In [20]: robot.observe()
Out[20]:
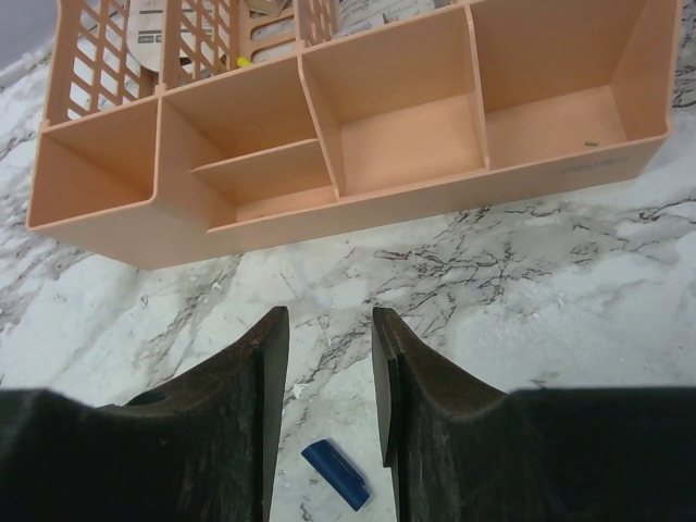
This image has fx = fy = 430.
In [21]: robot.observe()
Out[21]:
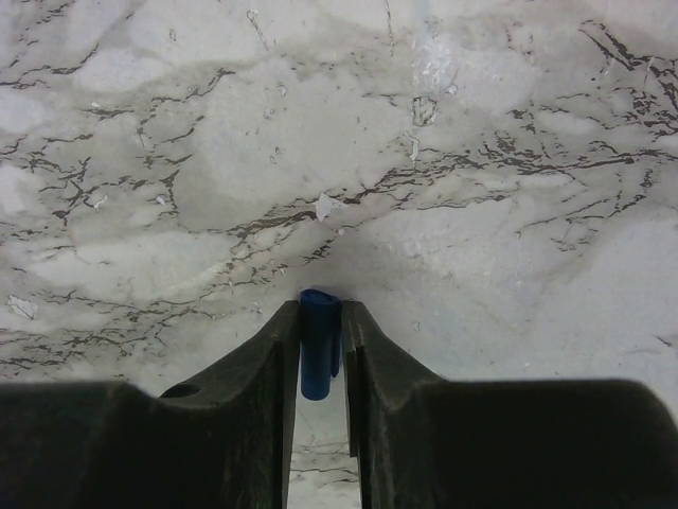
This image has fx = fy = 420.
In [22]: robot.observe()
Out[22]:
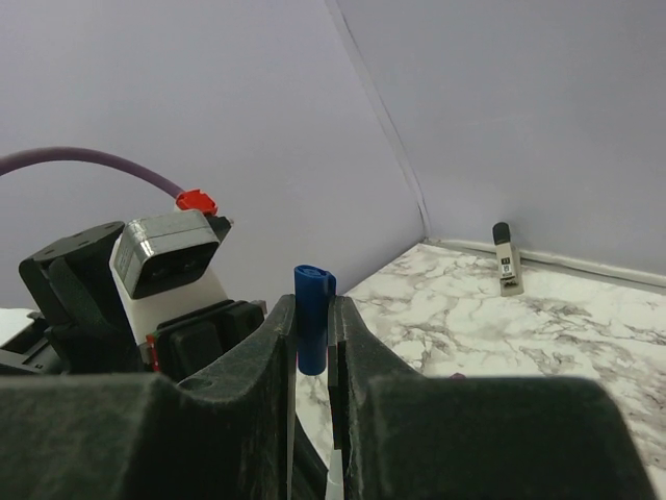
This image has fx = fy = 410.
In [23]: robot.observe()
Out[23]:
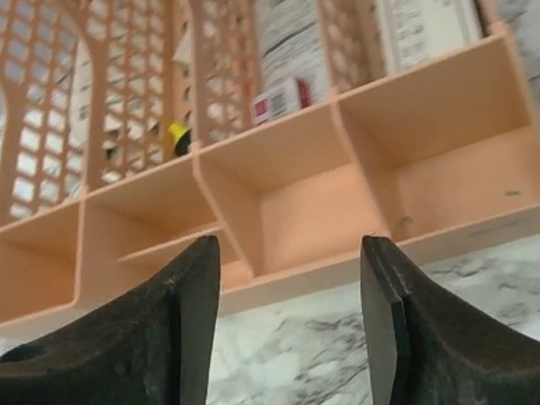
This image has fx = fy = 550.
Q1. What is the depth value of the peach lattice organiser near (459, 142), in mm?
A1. 301 millimetres.

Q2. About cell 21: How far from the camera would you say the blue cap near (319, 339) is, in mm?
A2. 147 millimetres.

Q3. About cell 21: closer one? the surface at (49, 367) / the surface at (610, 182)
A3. The surface at (610, 182).

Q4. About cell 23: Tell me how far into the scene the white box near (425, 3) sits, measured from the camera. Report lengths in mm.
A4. 307 millimetres.

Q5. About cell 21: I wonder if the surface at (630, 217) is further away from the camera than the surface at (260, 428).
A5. Yes.

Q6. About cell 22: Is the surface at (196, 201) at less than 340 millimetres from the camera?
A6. Yes.

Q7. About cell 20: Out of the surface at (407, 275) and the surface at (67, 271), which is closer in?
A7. The surface at (407, 275).

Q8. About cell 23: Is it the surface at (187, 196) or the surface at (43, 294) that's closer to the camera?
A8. The surface at (187, 196).

